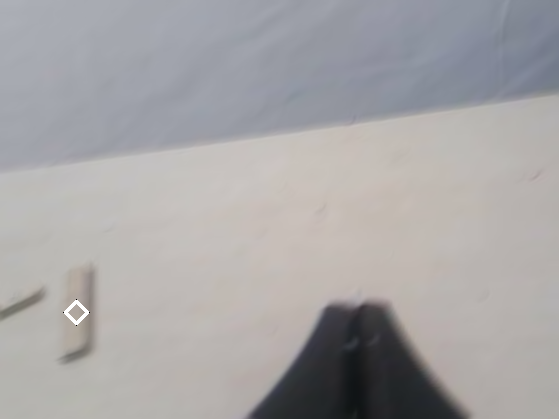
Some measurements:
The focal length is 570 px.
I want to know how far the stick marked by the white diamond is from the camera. Around 18.2 inches.
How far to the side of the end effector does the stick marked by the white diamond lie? 8.7 inches left.
